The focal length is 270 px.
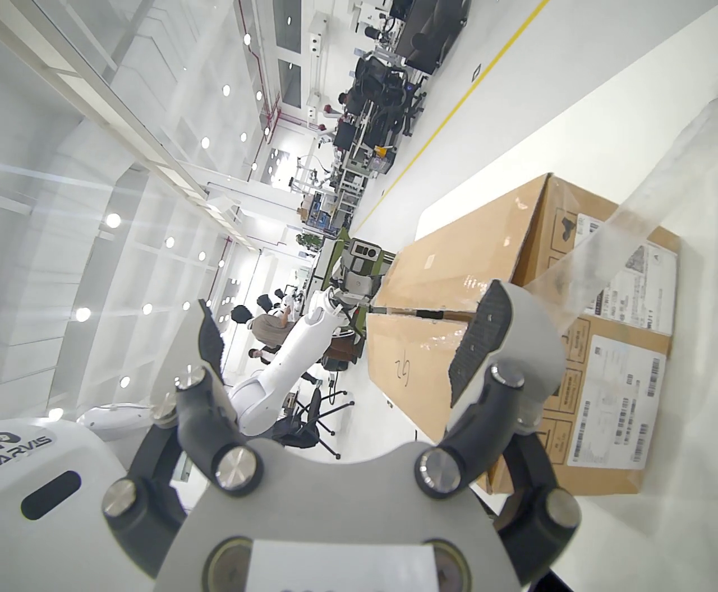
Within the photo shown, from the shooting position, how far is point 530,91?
157.4cm

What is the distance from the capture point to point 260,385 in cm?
60.2

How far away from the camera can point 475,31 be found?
109.90 inches

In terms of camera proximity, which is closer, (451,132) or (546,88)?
(546,88)

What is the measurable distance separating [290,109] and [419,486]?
766.2cm

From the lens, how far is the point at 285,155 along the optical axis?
6274 mm

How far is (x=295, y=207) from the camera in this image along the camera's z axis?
19.385 ft

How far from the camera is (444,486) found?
53 mm

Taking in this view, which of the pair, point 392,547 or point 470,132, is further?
point 470,132

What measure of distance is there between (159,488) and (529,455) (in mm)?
95

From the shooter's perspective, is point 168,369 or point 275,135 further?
point 275,135

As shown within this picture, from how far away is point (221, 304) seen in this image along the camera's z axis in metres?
6.70

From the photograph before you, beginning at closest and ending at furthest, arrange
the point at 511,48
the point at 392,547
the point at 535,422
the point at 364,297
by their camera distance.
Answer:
the point at 392,547, the point at 535,422, the point at 364,297, the point at 511,48

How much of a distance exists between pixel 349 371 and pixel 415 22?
4693mm

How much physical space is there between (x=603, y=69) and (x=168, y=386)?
188.0 centimetres

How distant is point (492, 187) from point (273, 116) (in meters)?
7.19

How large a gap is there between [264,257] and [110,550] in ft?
22.53

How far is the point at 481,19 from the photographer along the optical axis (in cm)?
271.9

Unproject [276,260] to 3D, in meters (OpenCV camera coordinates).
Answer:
(-1.808, -0.683, 6.745)

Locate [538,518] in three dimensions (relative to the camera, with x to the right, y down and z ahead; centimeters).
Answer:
(4.3, 5.2, 5.5)

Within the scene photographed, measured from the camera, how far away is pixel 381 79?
12.688ft

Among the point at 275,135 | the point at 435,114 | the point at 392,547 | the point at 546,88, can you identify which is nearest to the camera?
the point at 392,547

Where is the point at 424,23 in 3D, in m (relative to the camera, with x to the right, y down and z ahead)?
(1.002, -3.457, 3.224)
